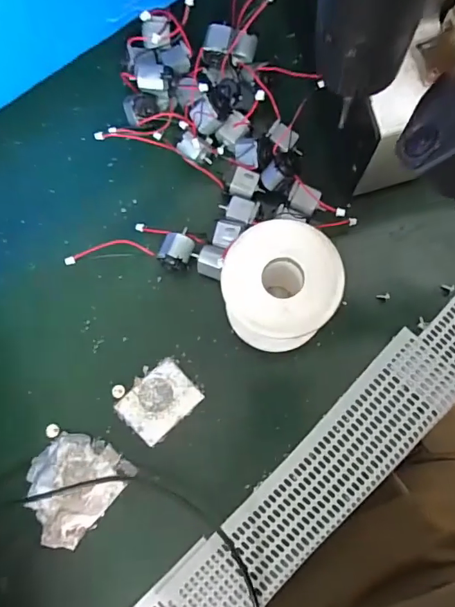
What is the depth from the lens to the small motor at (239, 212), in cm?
30.3
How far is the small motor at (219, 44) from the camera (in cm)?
29.9
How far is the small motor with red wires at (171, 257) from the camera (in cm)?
29.6
